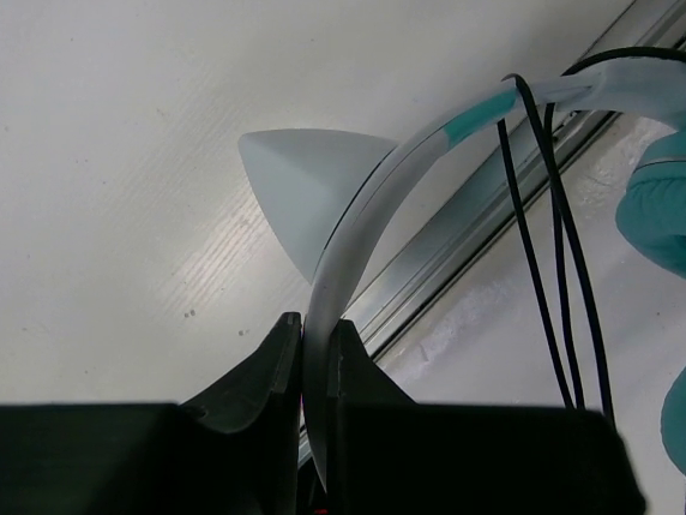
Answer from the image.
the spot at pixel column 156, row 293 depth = 14 inches
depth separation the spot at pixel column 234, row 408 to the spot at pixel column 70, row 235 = 10 inches
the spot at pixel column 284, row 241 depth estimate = 6 inches
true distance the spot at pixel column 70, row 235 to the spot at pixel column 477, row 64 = 12 inches
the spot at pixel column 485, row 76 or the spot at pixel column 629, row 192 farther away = the spot at pixel column 485, row 76
